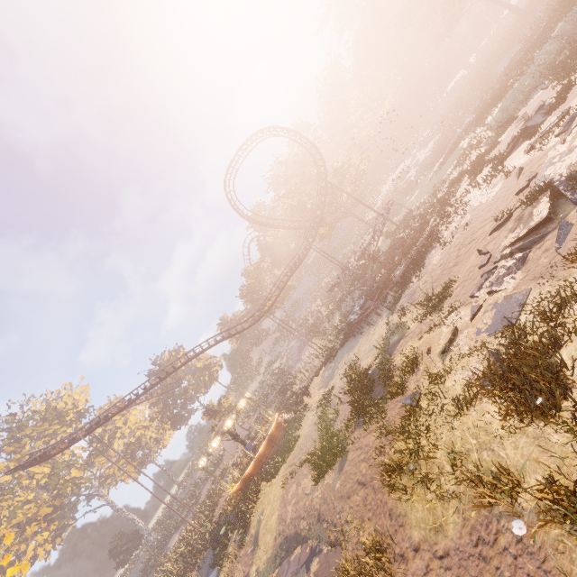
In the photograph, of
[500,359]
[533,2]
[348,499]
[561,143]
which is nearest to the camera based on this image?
[500,359]

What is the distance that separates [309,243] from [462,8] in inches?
2092

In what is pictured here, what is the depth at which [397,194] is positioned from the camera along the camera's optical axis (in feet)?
171

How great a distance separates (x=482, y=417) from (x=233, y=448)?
4711 centimetres

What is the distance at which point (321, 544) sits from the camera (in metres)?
10.6

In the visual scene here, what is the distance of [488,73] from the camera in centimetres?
4647

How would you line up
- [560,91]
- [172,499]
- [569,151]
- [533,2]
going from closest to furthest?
1. [569,151]
2. [560,91]
3. [533,2]
4. [172,499]

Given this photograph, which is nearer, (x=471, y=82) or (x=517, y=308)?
(x=517, y=308)

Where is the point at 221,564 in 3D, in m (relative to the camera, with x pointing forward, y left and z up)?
(19.61, 4.57, -18.78)

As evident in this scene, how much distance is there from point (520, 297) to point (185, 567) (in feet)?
110

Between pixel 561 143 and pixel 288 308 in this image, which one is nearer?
pixel 561 143

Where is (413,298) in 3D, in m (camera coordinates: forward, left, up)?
(16.67, -7.22, -0.60)

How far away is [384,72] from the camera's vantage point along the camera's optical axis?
67125mm

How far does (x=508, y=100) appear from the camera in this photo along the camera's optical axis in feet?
78.4

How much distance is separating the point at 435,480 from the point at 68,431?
64.5 meters

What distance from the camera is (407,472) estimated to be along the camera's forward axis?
7.13 meters

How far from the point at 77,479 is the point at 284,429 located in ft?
134

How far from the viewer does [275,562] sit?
13.0 meters

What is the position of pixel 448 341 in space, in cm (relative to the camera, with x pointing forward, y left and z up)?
(1012, -561, -185)

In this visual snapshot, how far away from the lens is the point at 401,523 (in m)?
7.06

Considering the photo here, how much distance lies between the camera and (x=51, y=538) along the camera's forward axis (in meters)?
44.9

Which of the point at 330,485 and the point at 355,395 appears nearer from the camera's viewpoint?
the point at 330,485

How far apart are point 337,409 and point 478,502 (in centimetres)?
1143
